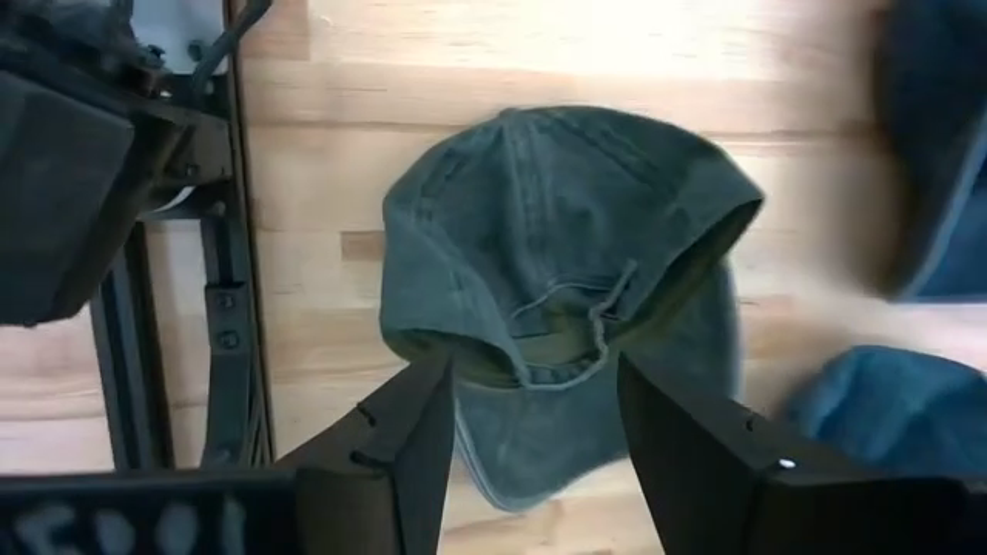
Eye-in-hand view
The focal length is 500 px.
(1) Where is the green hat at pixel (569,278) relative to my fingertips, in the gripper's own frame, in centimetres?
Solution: right: 2.9 centimeters, down: 3.8 centimeters, forward: 16.6 centimeters
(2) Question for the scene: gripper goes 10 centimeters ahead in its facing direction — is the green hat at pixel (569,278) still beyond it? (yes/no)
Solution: yes
